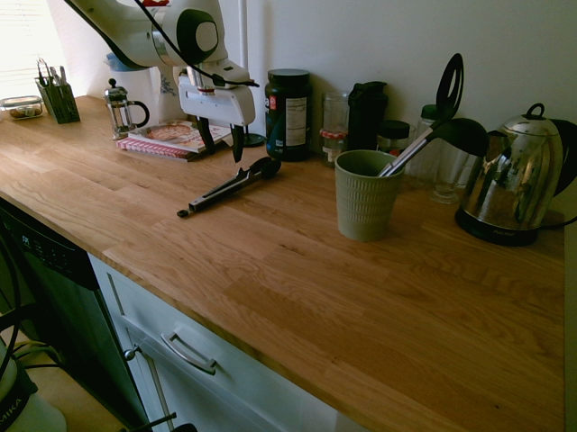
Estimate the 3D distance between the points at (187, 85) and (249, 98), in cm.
15.8
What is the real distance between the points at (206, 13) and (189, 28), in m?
0.061
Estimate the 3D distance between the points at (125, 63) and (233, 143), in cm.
25.2
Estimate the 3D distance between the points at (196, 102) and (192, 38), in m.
0.201
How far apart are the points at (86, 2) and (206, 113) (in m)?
0.295
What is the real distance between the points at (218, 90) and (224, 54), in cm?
7.2
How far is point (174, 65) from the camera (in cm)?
62.8
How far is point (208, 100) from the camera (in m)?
0.752
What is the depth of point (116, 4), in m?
0.580
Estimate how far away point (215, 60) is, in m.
0.686
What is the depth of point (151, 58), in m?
0.613
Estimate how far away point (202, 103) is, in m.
0.766
